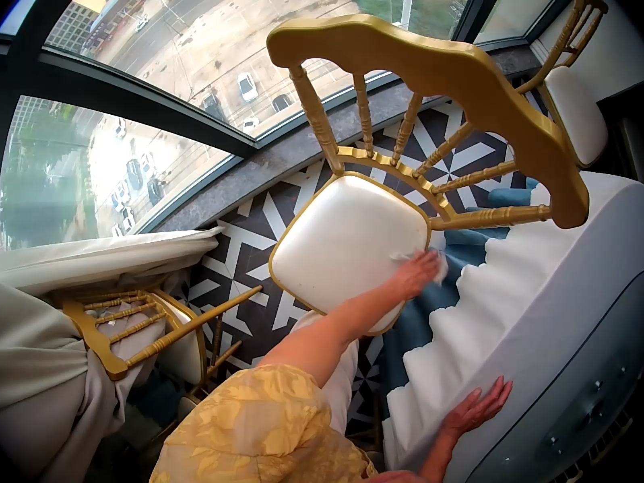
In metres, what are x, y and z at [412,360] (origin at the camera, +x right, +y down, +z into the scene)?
(0.249, 0.328, 0.591)

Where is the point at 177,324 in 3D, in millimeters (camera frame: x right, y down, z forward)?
(-474, 276, 677)

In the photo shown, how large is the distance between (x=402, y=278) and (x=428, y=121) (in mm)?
788

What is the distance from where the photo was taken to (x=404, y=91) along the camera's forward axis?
0.82m

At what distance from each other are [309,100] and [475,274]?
0.56 meters

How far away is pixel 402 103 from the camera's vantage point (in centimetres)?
82.1

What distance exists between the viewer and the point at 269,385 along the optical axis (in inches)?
7.76

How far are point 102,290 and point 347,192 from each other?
858mm

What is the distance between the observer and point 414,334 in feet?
2.37

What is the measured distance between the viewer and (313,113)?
0.36m

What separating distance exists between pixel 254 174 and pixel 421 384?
37.50 inches

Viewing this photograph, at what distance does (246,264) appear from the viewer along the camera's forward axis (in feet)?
3.91

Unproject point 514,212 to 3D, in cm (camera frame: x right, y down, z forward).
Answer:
(29.2, -4.3, 28.9)

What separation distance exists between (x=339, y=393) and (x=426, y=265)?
0.51m

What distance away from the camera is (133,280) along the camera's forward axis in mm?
781

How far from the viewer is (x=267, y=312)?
1.21 meters

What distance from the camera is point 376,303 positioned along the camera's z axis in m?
0.45

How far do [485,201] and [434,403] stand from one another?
893mm
